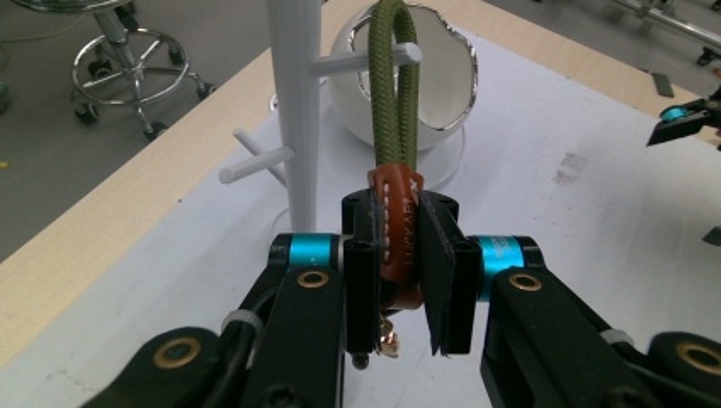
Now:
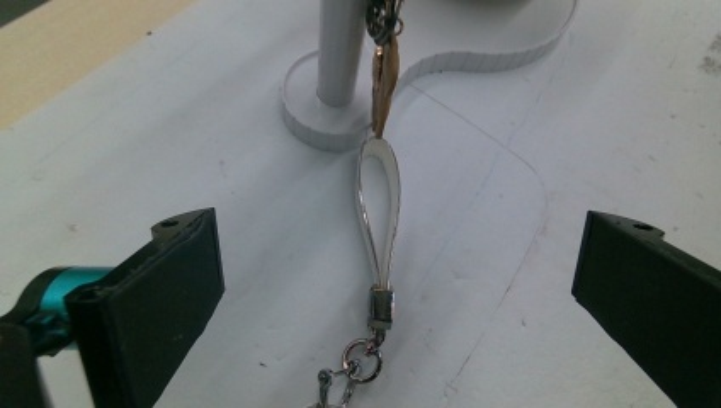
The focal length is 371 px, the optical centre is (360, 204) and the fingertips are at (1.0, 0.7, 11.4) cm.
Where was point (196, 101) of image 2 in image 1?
[214, 247]
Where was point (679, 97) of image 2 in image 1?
[539, 204]
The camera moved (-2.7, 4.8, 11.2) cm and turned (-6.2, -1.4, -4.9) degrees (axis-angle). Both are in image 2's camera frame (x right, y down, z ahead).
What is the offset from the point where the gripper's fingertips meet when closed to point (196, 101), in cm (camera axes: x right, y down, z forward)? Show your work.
Match in image 1: (214, 247)
Lens distortion: small
Without the rotation = (214, 247) rotated by (6.2, 1.4, 4.9) degrees = (224, 194)
Shift in y = 194 - 101 = 93 px
Pixels from centre = 194 - 204 = -10 px
Depth = (focal length × move down - pixels from centre × move ahead) / shift = (371 × 4.8 - (-10) × 11.2) / 93 = (1780.8 - (-112)) / 93 = 1892.8 / 93 = 20.4 cm
Right of the camera = (x - centre x) × depth / focal length = (196 - 360) × 20.4 / 371 = -9.0 cm
Down from the camera = (y - centre y) × depth / focal length = (101 - 204) × 20.4 / 371 = -5.7 cm
Offset = (right, down, depth) - fingertips = (-9.0, -5.7, 20.4) - (1.0, 0.7, 11.4) = (-10.0, -6.4, 9.0) cm
Would the fingertips close on that exact spot? no
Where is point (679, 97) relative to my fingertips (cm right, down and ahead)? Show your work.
Match in image 1: (539, 204)
Lens distortion: small
Without the rotation = (539, 204) rotated by (6.2, 1.4, 4.9) degrees = (552, 179)
Shift in x = 552 - 679 = -127 px
Pixels from centre = 552 - 360 = 192 px
Depth = (focal length × move right - pixels from centre × move ahead) / shift = (371 × (-2.7) - 192 × 11.2) / (-127) = (-1001.7 - 2150.4) / (-127) = -3152.1 / (-127) = 24.8 cm
Right of the camera ≈ 21.6 cm
Down from the camera ≈ -7.2 cm
Offset = (right, down, depth) - fingertips = (21.6, -7.2, 24.8) - (1.0, 0.7, 11.4) = (20.6, -7.9, 13.4) cm
Would the fingertips close on that exact spot? no
